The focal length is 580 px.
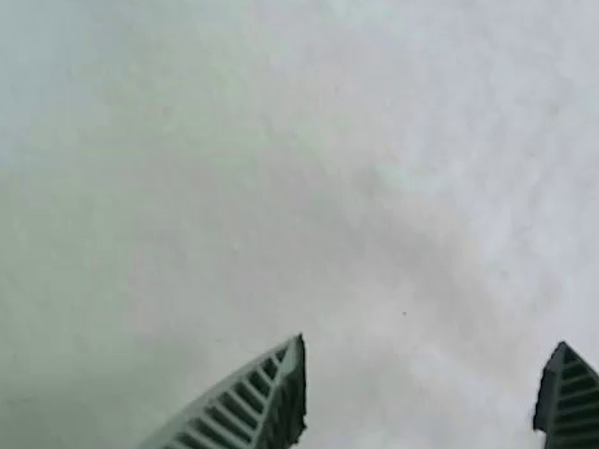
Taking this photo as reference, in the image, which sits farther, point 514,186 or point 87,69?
point 87,69

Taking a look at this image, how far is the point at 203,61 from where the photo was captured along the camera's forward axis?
17.0cm

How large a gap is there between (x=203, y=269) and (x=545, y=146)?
0.324 ft

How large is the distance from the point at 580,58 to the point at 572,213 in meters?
0.042

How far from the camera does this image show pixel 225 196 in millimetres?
165

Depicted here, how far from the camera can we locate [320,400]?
0.512ft

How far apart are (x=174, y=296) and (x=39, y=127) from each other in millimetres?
63

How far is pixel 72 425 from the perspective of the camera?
0.546ft

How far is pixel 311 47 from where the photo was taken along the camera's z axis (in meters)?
0.165

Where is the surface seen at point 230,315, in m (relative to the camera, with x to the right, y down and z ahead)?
(-0.019, 0.025, 0.162)

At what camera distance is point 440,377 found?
0.498ft

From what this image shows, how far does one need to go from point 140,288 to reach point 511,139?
11.0cm

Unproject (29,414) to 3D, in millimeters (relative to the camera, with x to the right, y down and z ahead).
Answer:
(-76, 54, 169)

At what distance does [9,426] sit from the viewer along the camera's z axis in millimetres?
169

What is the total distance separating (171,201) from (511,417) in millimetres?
110

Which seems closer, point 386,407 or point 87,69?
point 386,407

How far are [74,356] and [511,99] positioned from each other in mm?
140

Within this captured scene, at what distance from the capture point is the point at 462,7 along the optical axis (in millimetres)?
160

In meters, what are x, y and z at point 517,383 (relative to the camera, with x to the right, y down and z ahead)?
(0.057, 0.042, 0.149)

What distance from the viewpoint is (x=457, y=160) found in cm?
15.6
